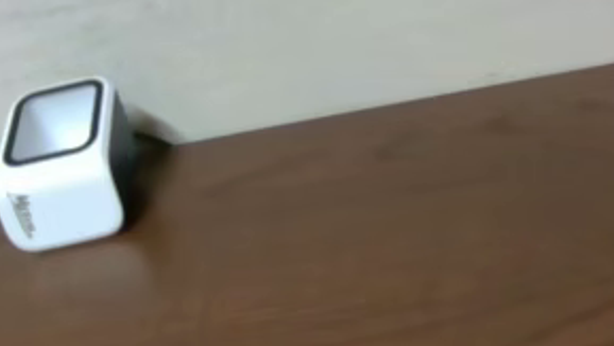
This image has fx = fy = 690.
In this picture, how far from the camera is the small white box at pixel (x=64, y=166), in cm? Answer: 48.5 cm
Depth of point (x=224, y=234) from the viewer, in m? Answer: 0.476 m
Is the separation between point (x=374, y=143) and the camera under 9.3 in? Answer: no
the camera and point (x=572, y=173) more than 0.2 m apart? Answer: yes
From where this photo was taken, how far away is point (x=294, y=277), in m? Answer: 0.415 m
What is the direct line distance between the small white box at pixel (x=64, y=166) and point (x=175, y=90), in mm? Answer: 144 mm
